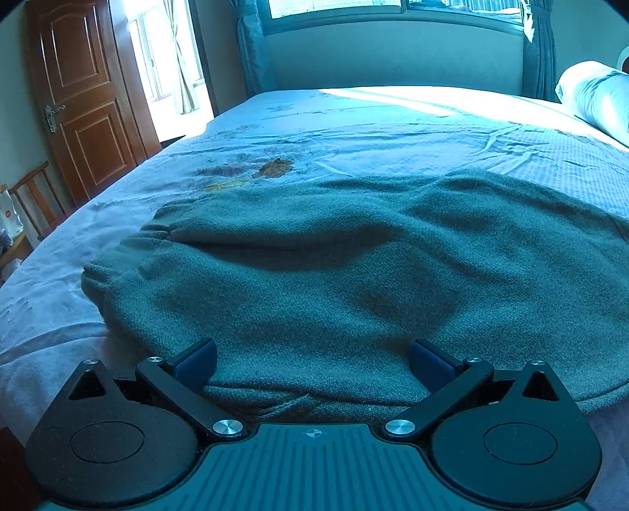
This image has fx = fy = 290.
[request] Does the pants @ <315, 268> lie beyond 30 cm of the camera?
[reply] no
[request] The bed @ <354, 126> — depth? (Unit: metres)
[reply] ~0.517 m
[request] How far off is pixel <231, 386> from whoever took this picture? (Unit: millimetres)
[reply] ~136 mm
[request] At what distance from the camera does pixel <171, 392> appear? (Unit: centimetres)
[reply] ~7.4 cm
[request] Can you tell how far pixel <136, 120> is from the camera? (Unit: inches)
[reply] ~71.2 in
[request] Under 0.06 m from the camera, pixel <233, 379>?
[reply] no
